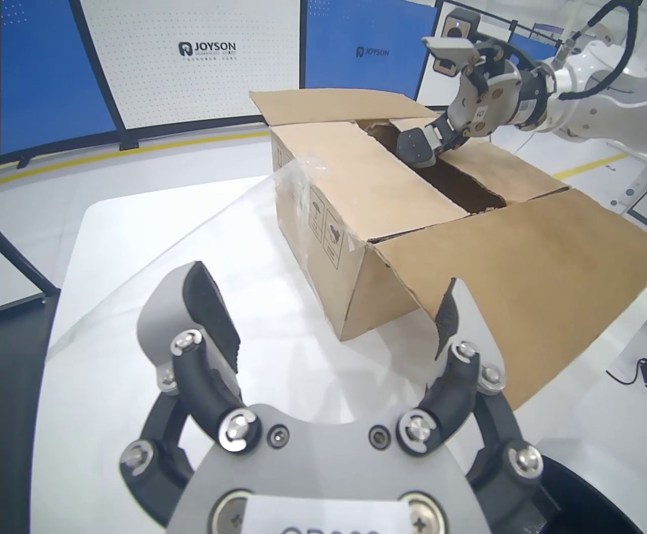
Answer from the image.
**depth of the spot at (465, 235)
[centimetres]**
18 cm

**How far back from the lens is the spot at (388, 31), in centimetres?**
213 cm

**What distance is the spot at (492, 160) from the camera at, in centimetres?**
31 cm

